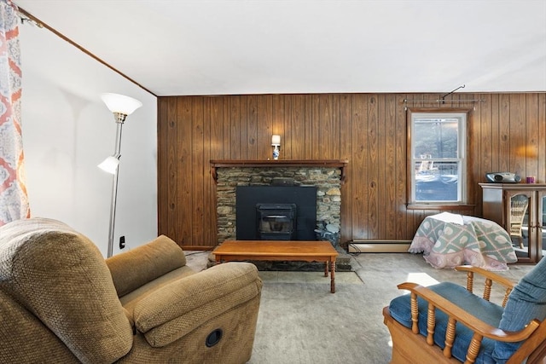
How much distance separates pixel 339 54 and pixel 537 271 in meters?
2.25

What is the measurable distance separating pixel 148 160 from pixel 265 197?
175cm

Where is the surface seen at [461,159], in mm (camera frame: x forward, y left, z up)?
(3650, -2813, 332)

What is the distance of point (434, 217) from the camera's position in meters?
3.32

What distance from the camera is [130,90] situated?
3.06 metres

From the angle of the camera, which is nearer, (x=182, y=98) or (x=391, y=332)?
(x=391, y=332)

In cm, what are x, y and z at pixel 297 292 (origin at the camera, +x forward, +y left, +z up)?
(239, -24, -109)

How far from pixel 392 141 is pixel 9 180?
405cm

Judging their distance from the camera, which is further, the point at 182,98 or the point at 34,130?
the point at 182,98

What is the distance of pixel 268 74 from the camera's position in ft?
9.58

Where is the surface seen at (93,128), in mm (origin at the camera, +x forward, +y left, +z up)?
(2428, 1786, 535)

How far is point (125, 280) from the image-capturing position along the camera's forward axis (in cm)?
140

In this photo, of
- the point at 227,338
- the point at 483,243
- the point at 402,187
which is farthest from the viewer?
the point at 402,187

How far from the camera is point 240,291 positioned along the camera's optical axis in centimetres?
125

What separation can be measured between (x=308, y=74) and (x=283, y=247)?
2.04 m

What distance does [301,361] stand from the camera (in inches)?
59.5

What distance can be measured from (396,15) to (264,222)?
2.63 m

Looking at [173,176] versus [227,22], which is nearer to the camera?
[227,22]

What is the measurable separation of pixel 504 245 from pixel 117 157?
171 inches

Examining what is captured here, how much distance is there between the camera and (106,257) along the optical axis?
2.62m

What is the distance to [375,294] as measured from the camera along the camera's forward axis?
2355 millimetres

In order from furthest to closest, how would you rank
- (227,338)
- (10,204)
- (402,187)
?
1. (402,187)
2. (10,204)
3. (227,338)

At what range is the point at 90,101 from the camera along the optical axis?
94.6 inches
